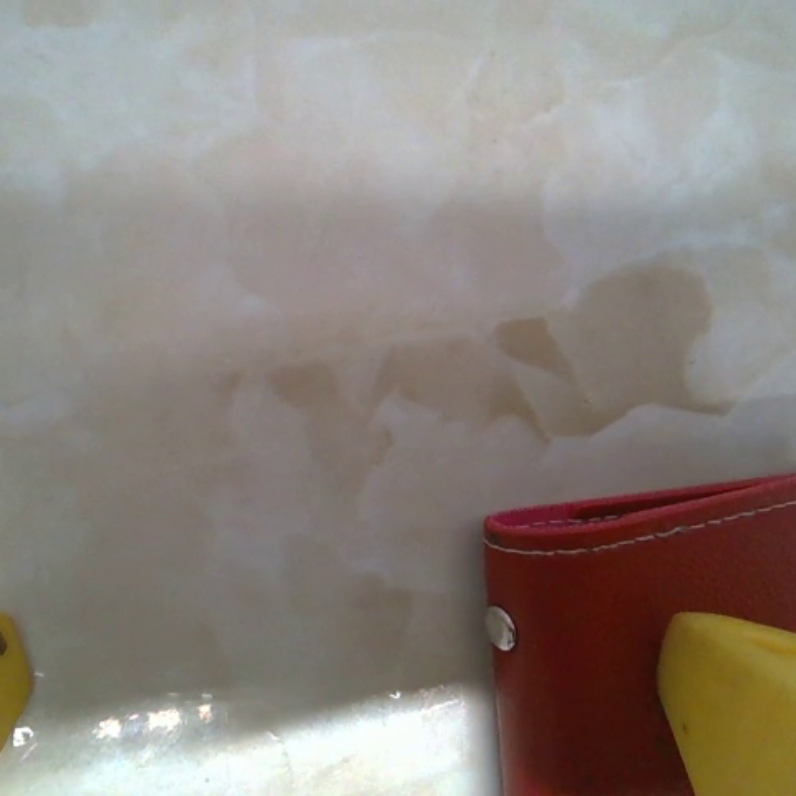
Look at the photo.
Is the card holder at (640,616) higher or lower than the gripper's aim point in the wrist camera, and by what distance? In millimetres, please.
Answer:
Estimate: 4 mm up.
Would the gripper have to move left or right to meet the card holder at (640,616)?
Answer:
Going by the photo, right.
